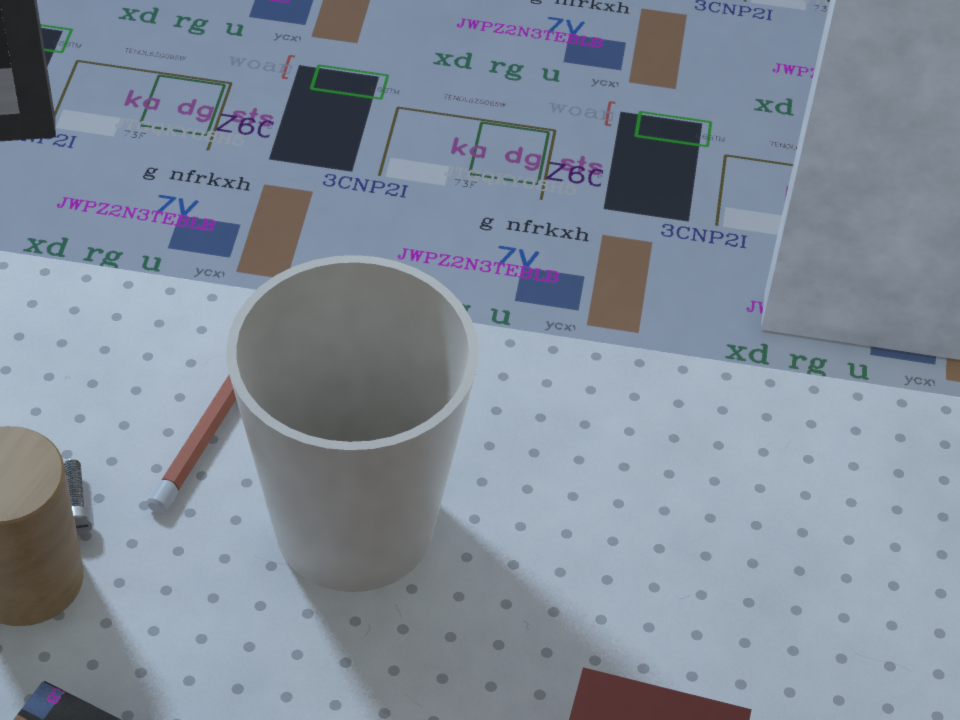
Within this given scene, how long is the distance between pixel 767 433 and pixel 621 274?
1297mm

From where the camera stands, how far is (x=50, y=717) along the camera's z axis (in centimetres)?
63.1

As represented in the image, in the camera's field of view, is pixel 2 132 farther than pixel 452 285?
No

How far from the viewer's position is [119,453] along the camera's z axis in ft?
2.350

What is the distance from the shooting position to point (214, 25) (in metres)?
2.225

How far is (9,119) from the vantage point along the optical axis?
598 mm

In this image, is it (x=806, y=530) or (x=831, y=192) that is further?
(x=831, y=192)

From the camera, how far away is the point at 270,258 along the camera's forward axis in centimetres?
202.0

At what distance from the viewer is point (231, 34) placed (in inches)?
87.29

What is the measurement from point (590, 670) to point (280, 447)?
0.112 m

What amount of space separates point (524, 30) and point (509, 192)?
9.46 inches

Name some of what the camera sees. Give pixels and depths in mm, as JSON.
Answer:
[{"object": "bolt", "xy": [76, 491], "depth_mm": 695}]

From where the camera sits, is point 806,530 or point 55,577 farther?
point 806,530

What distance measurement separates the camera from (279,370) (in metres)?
0.667

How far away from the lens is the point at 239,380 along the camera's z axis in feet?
2.036

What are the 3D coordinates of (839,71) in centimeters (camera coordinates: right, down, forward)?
(29.5, -23.7, 172.4)

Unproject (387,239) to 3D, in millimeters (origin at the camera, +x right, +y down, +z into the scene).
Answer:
(-90, -117, 2042)

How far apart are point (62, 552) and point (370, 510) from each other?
9.9cm
